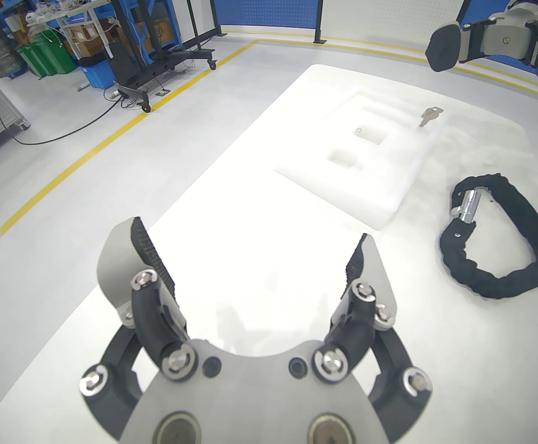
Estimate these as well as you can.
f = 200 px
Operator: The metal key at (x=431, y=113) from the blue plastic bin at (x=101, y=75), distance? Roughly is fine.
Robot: Approximately 3017 mm
